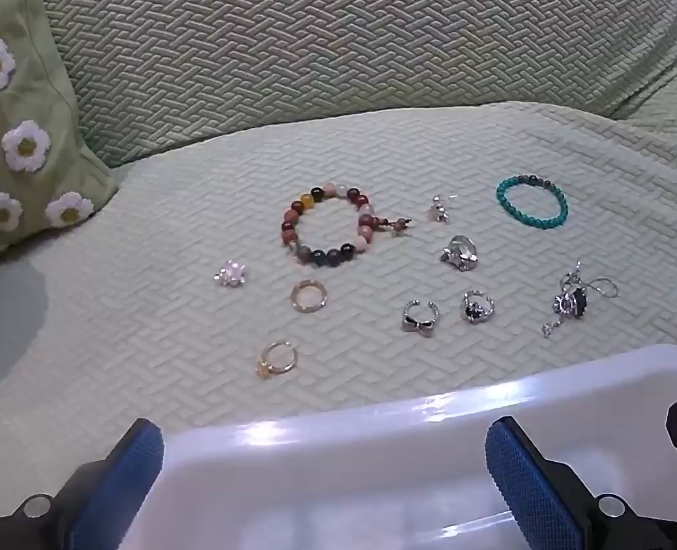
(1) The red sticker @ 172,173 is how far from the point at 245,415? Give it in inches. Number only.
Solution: no red sticker in view
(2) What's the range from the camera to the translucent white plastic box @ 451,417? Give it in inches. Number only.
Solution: 5.9
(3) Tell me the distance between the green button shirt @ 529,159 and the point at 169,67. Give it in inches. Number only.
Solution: not in frame
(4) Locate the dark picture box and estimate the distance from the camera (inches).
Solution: not in view
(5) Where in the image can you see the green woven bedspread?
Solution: 125,372
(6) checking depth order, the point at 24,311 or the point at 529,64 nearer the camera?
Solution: point at 24,311
